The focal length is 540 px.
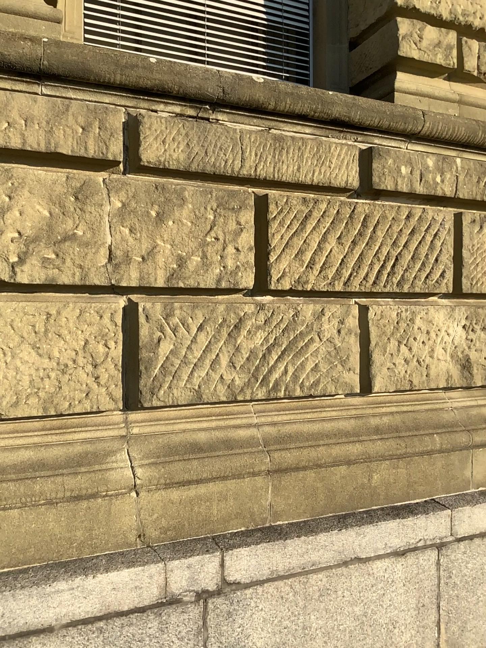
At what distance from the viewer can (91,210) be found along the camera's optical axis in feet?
7.00

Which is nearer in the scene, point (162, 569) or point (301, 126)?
point (162, 569)

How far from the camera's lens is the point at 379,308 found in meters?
2.73

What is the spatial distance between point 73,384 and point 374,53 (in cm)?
239

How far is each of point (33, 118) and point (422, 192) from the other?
1.89 m

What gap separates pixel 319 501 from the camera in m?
2.45

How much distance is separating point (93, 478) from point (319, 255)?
4.59 feet

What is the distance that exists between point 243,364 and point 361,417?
70 cm

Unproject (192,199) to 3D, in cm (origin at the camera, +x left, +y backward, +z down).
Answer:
(21, -230, -50)

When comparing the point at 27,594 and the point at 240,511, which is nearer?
the point at 27,594

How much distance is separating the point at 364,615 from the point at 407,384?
1.11m

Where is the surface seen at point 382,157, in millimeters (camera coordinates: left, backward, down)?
(-702, -2693, -801)

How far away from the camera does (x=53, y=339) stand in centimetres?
209

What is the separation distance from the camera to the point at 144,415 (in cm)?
227

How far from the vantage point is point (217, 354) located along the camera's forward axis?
236 cm

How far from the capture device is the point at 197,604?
206 cm

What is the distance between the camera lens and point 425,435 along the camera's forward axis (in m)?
2.74

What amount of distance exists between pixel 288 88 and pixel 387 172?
25.7 inches

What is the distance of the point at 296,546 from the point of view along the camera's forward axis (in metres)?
2.23

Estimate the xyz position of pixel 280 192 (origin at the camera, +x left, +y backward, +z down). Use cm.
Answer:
(-18, -248, -57)

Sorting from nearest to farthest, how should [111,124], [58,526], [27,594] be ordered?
[27,594] → [58,526] → [111,124]

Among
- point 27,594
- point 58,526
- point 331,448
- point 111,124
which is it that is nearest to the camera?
point 27,594

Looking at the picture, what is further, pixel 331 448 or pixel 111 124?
pixel 331 448
